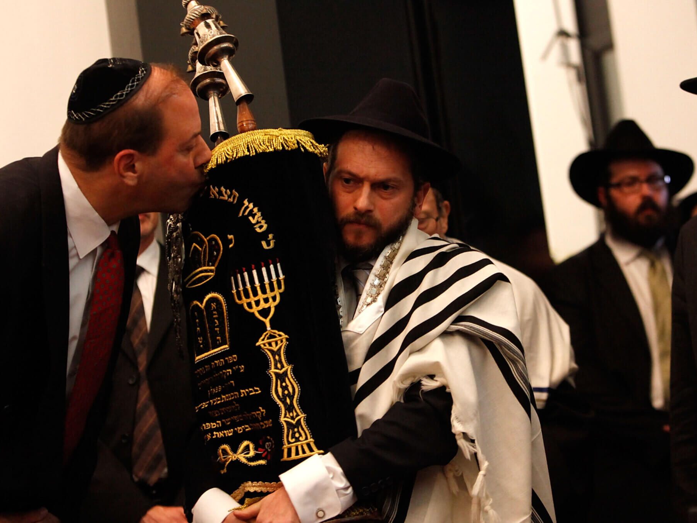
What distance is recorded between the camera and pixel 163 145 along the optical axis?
241cm

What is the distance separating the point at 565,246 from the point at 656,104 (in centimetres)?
136

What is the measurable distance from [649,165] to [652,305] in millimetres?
845

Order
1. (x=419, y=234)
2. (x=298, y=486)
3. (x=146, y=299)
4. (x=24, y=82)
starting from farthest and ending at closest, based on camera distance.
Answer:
(x=24, y=82) > (x=146, y=299) > (x=419, y=234) > (x=298, y=486)

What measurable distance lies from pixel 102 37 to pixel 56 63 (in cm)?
28

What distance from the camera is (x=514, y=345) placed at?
8.31ft

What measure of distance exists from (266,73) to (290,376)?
180cm

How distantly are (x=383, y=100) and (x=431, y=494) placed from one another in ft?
4.03

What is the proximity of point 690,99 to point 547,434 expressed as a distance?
4.22 meters

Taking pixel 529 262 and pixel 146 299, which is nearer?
pixel 146 299

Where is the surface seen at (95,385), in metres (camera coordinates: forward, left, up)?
(2.59, 0.76, -0.37)

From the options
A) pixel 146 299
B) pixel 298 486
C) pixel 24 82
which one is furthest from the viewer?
pixel 24 82

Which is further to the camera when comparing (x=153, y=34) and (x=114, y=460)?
(x=153, y=34)

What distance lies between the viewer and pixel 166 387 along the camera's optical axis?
11.3ft

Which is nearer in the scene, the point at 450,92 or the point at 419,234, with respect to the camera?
the point at 419,234

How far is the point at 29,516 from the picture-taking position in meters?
2.38

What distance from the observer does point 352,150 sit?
8.99 feet

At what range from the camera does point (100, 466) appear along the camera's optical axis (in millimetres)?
3224

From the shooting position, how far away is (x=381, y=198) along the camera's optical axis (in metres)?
2.71

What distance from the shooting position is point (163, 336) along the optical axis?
3.52 meters

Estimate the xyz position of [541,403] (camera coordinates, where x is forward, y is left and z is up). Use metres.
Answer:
(3.60, -0.80, -0.58)

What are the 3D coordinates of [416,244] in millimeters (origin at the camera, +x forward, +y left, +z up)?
(2778, -218, 54)

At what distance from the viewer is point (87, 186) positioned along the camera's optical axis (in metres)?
2.43
